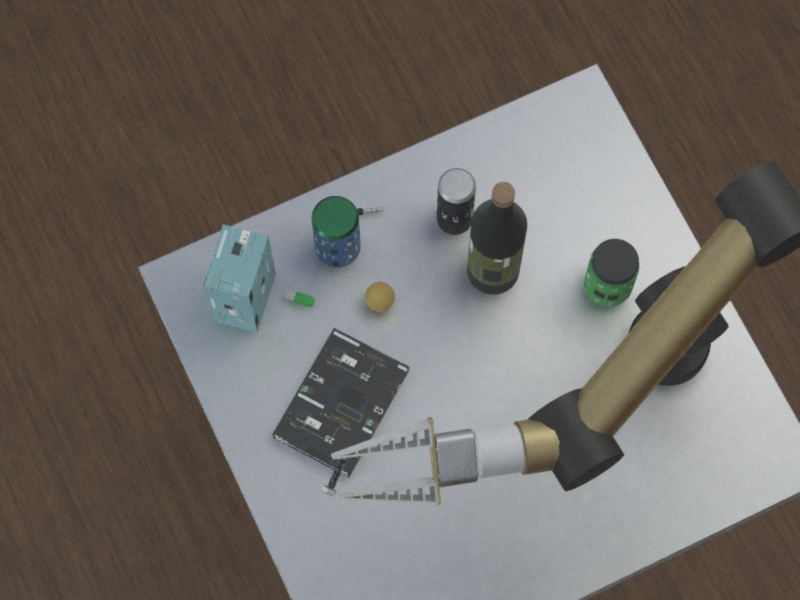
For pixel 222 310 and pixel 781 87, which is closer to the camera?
pixel 222 310

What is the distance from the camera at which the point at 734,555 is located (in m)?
3.402

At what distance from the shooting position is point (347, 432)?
2653 millimetres

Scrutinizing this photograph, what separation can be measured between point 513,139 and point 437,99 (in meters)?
0.891

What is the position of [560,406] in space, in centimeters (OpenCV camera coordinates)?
(19.7, 13.1, 233.7)

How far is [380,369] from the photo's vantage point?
2682 millimetres

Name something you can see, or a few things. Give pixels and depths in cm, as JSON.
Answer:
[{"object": "box", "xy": [240, 278], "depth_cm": 257.4}, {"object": "can", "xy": [455, 201], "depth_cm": 263.8}]

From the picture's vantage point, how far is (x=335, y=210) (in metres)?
2.645

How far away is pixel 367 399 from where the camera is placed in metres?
2.668

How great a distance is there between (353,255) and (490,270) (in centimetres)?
21.1

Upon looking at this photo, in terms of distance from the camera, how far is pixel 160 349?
352.5 cm

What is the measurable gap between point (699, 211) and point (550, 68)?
1.329ft

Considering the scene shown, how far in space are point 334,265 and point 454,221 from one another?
0.185 metres

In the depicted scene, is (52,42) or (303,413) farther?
(52,42)

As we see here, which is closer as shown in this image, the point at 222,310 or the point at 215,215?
the point at 222,310

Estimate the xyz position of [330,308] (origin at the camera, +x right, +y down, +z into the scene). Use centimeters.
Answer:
(-9.9, 1.2, 272.8)

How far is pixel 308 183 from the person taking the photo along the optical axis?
11.906ft

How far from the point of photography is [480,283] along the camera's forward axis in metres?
2.705
